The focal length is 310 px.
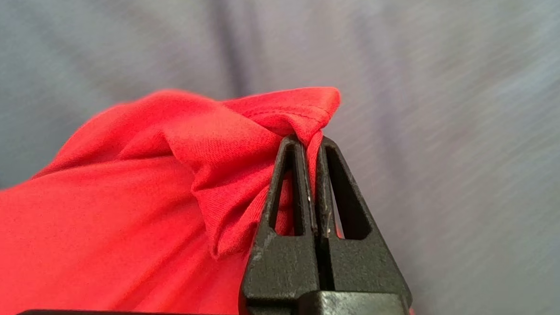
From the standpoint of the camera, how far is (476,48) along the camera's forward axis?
25.2cm

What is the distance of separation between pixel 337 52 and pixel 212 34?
0.093 metres

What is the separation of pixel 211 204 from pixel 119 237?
49 mm

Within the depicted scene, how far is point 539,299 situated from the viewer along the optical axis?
19.8cm

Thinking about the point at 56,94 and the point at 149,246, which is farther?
the point at 56,94

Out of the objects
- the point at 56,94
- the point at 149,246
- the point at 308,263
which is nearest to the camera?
the point at 308,263

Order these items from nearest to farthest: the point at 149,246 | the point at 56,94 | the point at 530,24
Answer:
the point at 149,246, the point at 56,94, the point at 530,24

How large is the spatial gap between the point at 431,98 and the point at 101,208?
0.229 m

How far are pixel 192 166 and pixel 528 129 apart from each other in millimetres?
254

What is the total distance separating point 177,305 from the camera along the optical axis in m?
0.144

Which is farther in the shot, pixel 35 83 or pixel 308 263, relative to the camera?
pixel 35 83

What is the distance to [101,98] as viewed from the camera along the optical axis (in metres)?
0.203

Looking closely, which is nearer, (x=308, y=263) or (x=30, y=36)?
(x=308, y=263)

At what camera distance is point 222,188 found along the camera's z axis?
0.137 metres

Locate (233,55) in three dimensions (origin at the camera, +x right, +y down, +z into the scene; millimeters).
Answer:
(-33, -73, 217)

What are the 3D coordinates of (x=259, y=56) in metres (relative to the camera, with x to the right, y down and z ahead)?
(-0.014, -0.072, 0.219)

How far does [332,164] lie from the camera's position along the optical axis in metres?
0.110

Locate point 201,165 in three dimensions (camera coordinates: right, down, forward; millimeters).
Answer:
(-34, 3, 135)

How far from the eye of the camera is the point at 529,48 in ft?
0.847

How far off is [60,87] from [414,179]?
24.7cm

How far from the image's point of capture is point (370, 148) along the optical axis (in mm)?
211

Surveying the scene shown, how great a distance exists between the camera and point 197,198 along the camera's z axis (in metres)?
0.141

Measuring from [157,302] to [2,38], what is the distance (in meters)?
0.213
